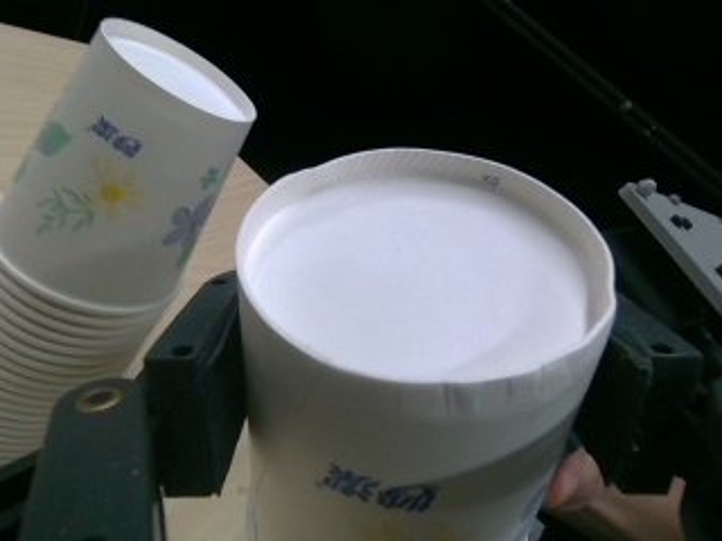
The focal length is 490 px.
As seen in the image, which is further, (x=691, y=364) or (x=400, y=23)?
(x=400, y=23)

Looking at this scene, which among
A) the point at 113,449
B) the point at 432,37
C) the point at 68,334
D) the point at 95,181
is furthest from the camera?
the point at 432,37

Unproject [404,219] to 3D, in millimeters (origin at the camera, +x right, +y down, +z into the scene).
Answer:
(8, -9, 85)

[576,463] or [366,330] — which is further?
[576,463]

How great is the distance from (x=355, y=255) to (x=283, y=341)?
0.067 ft

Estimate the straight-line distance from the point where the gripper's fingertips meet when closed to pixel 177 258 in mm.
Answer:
100

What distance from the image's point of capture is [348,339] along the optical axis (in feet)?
0.22

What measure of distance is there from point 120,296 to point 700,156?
0.87m

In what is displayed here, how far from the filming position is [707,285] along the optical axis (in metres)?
0.14

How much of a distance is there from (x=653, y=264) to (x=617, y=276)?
0.48 inches

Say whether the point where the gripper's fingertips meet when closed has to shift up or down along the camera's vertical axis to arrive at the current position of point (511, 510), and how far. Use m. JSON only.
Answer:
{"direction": "down", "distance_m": 0.029}

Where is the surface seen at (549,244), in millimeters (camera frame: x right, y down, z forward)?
(32, -4, 83)

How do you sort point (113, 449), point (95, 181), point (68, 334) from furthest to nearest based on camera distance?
1. point (68, 334)
2. point (95, 181)
3. point (113, 449)

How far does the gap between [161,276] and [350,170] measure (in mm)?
114

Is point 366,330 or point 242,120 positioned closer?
point 366,330

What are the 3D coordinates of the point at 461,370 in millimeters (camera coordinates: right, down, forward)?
(13, 13, 63)

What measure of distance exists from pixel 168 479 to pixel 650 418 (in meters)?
0.07

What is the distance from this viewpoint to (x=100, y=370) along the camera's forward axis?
0.19m

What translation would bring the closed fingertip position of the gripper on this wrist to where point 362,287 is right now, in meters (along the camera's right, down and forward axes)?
(-0.007, -0.005, -0.040)

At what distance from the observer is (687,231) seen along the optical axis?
161 mm

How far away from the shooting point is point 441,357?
0.06 metres

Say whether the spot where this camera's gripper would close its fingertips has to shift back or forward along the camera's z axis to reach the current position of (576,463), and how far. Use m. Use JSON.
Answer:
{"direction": "forward", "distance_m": 0.043}

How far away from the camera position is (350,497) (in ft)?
0.23

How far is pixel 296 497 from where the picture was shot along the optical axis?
76 mm

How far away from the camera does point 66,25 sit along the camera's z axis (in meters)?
1.28

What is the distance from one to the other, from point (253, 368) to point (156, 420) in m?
0.01

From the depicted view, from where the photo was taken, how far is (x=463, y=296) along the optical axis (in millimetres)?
73
